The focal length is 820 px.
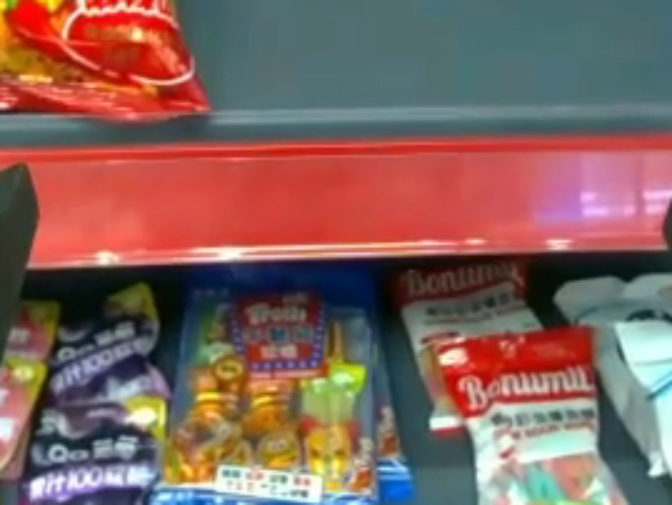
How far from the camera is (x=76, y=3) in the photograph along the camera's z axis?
25.0 cm

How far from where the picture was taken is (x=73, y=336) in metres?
0.69

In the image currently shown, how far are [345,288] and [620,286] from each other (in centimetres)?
23.9

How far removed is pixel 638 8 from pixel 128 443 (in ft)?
1.52

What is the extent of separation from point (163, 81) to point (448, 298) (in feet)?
1.58

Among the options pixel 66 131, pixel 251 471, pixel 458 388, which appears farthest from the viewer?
pixel 458 388

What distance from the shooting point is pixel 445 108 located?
27.7cm

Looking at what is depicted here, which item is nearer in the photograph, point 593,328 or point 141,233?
point 141,233

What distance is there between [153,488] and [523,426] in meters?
0.28

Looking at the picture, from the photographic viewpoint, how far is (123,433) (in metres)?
0.62

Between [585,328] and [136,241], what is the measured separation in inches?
19.18

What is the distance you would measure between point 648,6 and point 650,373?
13.93 inches

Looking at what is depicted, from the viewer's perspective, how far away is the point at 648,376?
2.024ft

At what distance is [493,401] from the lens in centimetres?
63.3

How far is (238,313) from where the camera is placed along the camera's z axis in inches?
26.23

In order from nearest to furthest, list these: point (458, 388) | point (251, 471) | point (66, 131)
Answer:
point (66, 131), point (251, 471), point (458, 388)

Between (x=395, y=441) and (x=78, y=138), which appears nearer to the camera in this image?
(x=78, y=138)

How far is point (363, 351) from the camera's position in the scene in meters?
0.66

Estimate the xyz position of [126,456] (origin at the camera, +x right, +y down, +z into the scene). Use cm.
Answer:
(-15.7, 15.2, 60.8)

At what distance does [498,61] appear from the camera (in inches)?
11.86

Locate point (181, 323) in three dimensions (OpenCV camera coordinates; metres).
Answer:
(-0.131, 0.060, 0.688)

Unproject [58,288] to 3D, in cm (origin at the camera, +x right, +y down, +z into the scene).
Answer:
(-24.8, 3.3, 72.5)

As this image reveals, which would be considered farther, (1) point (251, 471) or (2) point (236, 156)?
(1) point (251, 471)
